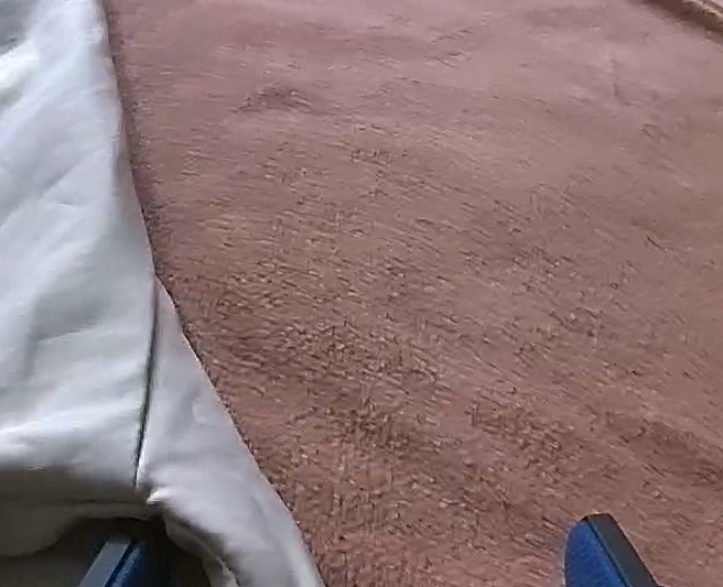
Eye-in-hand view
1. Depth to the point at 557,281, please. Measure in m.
0.160m
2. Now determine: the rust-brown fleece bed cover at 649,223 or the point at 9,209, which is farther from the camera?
the rust-brown fleece bed cover at 649,223
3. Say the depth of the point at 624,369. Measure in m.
0.146m
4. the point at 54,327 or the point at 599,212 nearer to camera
the point at 54,327
